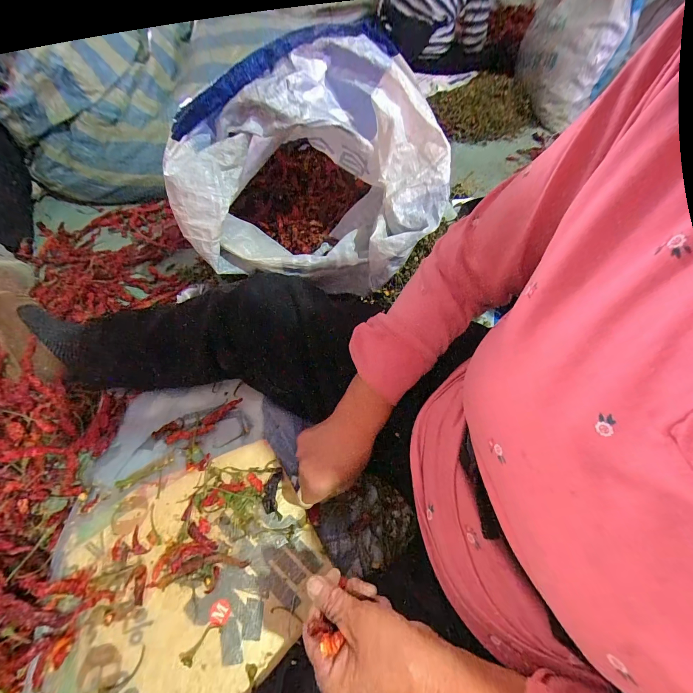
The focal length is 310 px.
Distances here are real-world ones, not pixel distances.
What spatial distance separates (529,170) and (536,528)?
0.25 metres

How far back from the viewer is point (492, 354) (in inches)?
9.39

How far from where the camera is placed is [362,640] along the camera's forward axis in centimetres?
22.6

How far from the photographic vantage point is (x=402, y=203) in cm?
44.7

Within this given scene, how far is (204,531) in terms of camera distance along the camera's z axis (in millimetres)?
363

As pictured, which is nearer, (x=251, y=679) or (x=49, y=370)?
(x=251, y=679)

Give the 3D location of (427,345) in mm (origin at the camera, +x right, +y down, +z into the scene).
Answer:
(90, -1, 349)

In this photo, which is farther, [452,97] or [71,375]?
[452,97]

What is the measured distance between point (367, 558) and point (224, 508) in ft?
0.60

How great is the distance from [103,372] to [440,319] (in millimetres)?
519

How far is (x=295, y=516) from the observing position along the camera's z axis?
0.38m

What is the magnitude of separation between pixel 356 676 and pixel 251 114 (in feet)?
1.77

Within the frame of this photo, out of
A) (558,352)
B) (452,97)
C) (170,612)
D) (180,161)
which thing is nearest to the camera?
(558,352)

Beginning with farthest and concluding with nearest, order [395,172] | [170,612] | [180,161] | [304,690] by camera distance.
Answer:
[395,172] > [180,161] > [170,612] > [304,690]

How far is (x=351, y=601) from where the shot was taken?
9.84 inches

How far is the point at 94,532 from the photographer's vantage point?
1.219ft

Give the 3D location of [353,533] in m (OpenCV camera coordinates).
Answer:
(0.009, 0.233, 0.390)

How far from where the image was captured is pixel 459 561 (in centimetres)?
25.6

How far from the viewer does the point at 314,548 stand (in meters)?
0.37

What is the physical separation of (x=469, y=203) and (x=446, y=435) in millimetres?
557

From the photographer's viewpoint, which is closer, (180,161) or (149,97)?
(180,161)

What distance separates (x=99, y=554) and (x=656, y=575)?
49.0cm

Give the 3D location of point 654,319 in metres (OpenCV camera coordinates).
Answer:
(0.141, -0.012, 0.144)
